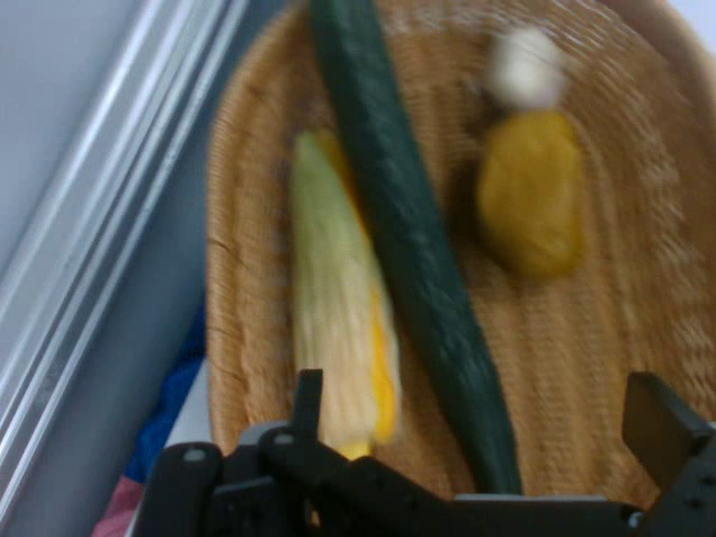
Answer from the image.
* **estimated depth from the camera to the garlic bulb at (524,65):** 37.5 cm
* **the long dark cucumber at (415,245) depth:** 34.0 cm
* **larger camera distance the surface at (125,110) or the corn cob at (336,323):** the surface at (125,110)
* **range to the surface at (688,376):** 35.5 cm
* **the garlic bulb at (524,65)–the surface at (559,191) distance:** 7.7 cm
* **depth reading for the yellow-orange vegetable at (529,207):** 35.5 cm
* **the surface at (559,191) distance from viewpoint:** 35.1 cm
